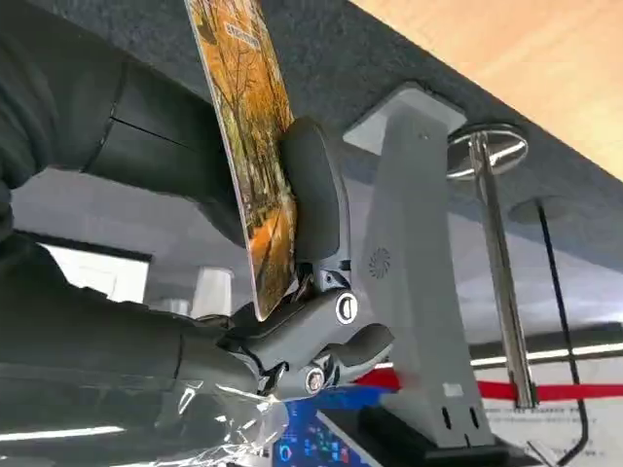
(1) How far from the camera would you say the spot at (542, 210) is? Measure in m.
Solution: Around 1.990 metres.
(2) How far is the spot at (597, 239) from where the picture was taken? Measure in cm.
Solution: Its depth is about 239.7 centimetres.
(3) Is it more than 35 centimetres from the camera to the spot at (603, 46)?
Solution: no
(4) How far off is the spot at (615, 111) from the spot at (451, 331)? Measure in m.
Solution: It comes to 0.940 metres.
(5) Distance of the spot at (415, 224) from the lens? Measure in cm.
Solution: The spot at (415, 224) sits about 119.6 centimetres away.
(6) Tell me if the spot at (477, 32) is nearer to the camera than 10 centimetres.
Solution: no
